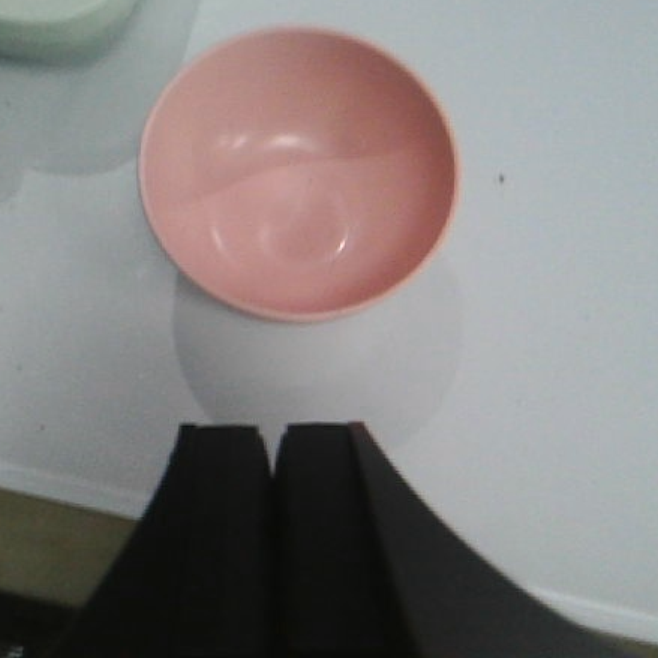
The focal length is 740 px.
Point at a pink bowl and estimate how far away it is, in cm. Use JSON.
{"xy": [299, 167], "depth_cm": 36.3}
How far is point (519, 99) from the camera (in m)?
0.392
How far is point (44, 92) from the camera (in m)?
0.385
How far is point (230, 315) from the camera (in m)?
0.349
